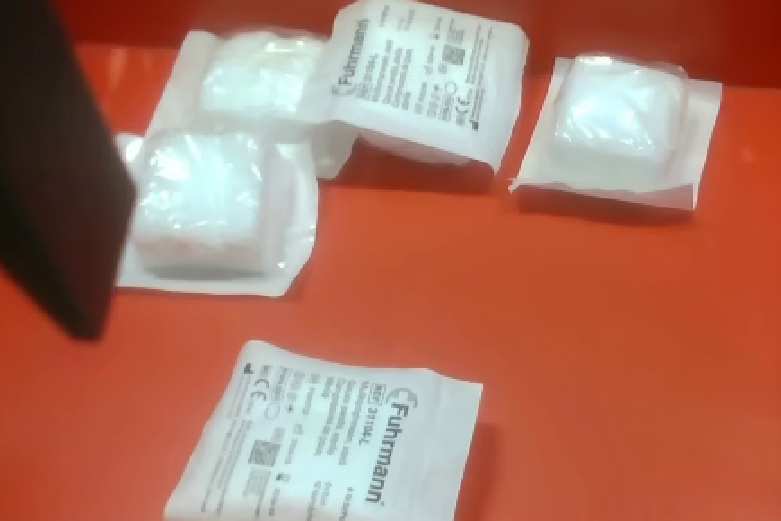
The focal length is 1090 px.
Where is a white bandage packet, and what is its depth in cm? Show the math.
Location: (623, 130)
Endpoints: (539, 118), (708, 149)
Apparent span = sqrt((708 - 539)^2 + (149 - 118)^2) = 172 px
Real span ≈ 7.0 cm
Distance from the camera = focal length * real span / apparent span = 1090 * 7.0 / 172 = 44.4 cm
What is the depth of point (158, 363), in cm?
40.0
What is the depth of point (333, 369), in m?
0.364
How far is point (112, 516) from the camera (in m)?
0.369
